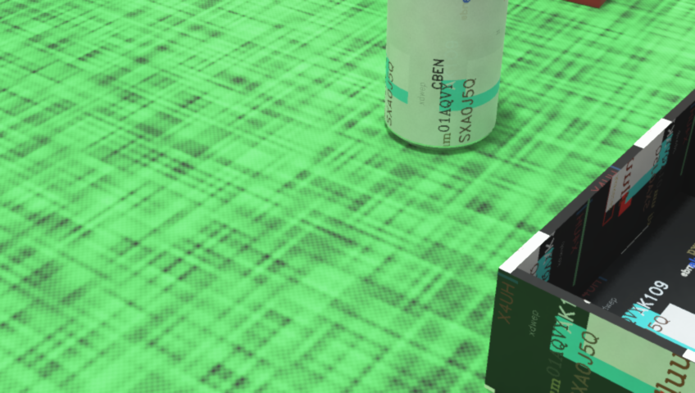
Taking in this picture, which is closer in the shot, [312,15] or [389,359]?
[389,359]

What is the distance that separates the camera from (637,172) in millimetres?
360

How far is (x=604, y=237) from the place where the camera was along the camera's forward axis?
359 mm

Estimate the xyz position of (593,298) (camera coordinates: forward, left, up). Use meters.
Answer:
(0.362, -0.092, -0.038)

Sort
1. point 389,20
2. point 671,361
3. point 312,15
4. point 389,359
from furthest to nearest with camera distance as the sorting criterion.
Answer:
point 312,15 → point 389,20 → point 389,359 → point 671,361

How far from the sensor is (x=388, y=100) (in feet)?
1.482

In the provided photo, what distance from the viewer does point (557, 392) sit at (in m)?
0.308

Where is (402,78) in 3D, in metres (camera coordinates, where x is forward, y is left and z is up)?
(0.434, -0.024, 0.053)

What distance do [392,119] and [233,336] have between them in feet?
0.481

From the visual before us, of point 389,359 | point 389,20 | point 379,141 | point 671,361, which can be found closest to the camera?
point 671,361

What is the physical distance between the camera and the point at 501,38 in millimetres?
429

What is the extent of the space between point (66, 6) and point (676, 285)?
0.388 m

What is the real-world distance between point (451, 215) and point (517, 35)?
6.96 inches

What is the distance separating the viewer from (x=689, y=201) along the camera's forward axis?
0.413 m

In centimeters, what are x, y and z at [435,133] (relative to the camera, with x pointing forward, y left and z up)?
(44.0, -4.0, 2.9)

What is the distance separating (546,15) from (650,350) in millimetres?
329

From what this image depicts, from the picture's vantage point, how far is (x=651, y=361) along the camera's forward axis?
0.908ft

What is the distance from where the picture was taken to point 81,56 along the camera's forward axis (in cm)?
52.5

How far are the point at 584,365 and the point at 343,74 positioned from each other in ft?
0.838

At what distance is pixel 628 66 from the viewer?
0.517m

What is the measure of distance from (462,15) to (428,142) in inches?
2.52

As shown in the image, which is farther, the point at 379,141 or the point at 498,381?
the point at 379,141

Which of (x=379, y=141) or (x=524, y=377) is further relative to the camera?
(x=379, y=141)
